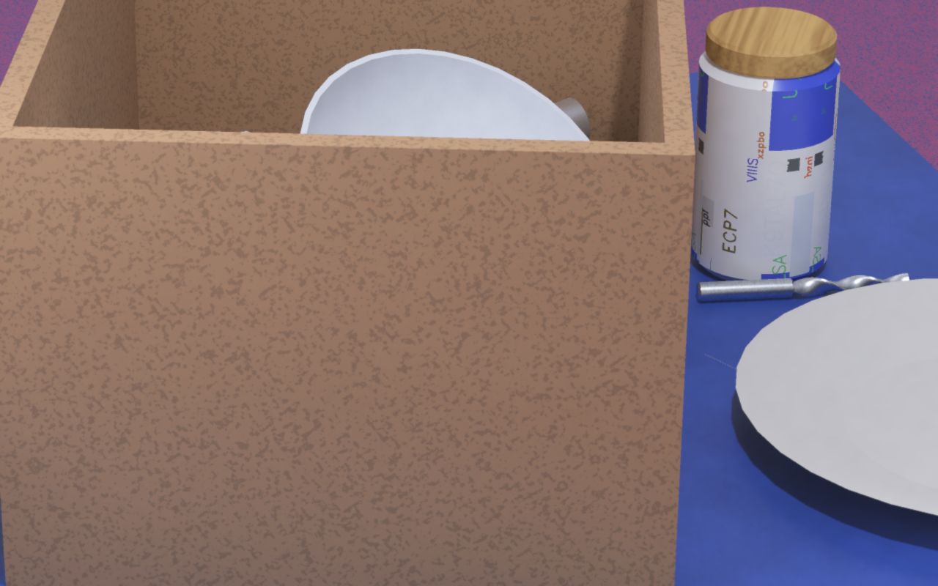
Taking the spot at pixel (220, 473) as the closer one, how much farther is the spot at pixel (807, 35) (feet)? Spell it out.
One foot.
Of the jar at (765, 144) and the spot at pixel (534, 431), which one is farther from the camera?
The jar at (765, 144).
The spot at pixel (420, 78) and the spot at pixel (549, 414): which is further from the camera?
The spot at pixel (420, 78).
